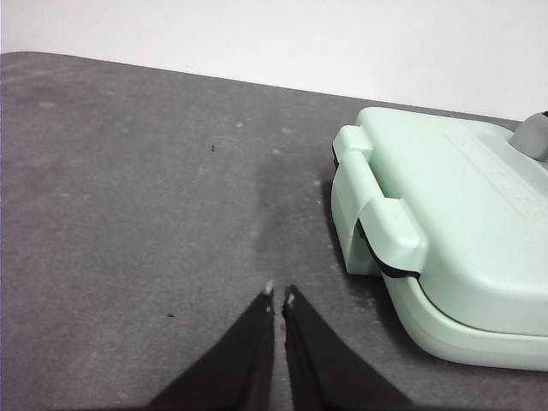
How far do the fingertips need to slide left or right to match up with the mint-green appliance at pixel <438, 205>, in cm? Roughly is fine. right: 10 centimetres
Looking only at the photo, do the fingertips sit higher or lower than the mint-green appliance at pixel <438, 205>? lower
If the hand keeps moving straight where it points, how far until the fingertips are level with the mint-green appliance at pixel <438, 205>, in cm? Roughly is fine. 13 centimetres
